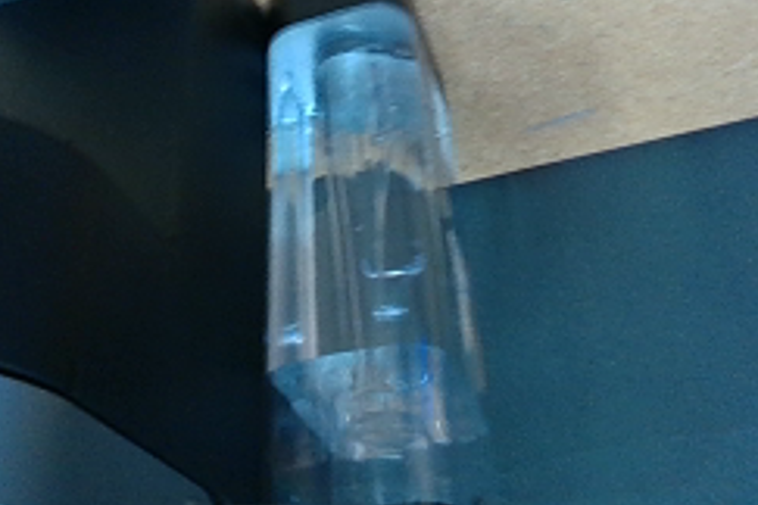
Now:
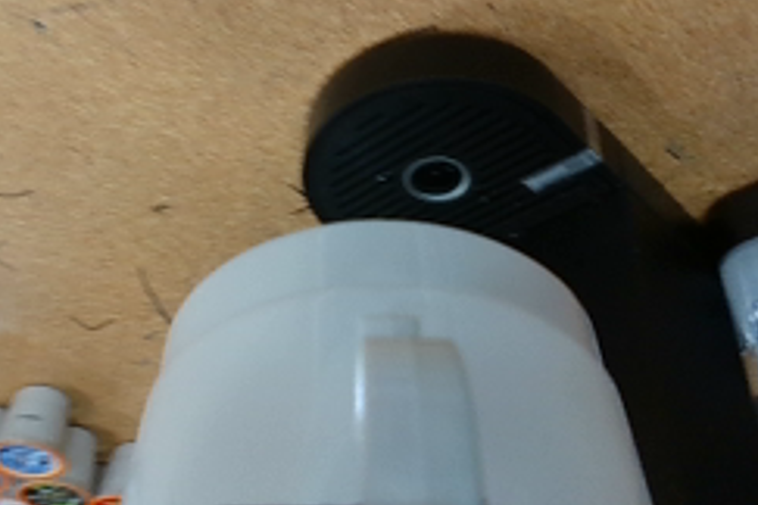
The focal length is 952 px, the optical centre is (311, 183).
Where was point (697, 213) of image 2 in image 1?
[261, 1]
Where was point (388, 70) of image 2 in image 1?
out of view
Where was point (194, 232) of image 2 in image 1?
out of view
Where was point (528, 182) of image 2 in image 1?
out of view
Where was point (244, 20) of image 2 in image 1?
out of view
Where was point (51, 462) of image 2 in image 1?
out of view
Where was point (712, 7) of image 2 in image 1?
out of view
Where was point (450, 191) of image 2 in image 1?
out of view
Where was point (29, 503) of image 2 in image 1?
out of view
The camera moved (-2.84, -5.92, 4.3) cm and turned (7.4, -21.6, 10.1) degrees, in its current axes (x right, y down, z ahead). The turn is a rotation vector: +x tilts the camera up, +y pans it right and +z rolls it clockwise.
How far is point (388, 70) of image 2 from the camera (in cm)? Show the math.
Same point in image 1: out of view, so can't triangulate
Depth by eye: about 37.8 cm
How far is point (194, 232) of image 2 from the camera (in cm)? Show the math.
Same point in image 1: out of view, so can't triangulate
Depth by eye: about 49.4 cm
